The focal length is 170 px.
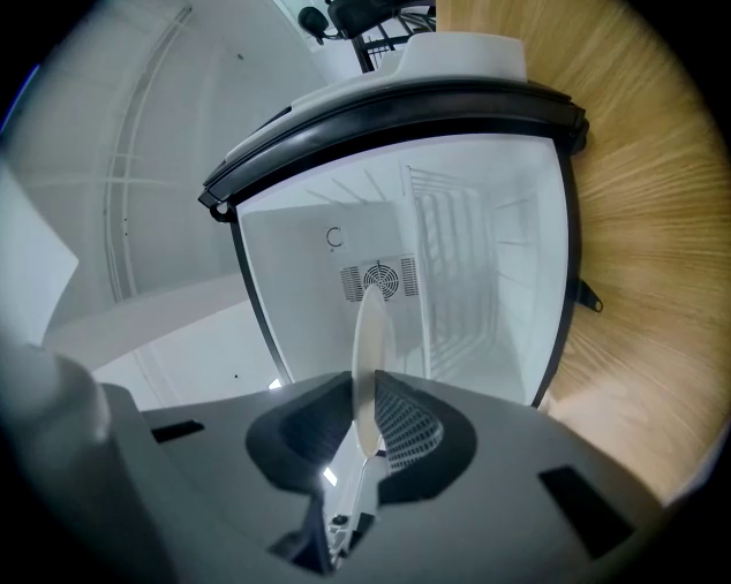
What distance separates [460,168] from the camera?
0.615ft

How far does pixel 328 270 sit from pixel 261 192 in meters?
0.245

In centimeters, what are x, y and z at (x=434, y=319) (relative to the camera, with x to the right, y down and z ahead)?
(16.3, 6.6, 39.7)

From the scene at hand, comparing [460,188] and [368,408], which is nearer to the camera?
[368,408]

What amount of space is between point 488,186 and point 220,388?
259.2 centimetres

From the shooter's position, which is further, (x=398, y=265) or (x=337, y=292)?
(x=337, y=292)

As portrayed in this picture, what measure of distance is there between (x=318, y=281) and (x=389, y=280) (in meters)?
0.160

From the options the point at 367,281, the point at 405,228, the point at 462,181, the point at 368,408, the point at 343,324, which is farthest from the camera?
the point at 343,324

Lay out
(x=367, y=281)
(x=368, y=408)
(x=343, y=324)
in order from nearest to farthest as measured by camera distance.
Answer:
(x=368, y=408)
(x=367, y=281)
(x=343, y=324)

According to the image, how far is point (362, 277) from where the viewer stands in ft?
1.325

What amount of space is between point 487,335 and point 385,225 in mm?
345

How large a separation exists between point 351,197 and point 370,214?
96 millimetres

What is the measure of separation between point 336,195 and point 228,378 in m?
2.394

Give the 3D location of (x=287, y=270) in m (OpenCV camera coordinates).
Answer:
(-0.139, -0.039, 0.294)

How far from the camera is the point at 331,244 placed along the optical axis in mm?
396

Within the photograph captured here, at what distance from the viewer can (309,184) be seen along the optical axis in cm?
18.4

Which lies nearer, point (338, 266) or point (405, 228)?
point (405, 228)

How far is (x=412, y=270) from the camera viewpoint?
373mm

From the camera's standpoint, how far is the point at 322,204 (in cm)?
26.7

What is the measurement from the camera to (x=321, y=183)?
0.618ft

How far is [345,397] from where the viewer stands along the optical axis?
0.090 m

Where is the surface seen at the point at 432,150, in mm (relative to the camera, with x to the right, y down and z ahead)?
(70, -147, 144)

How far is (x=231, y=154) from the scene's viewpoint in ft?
0.451
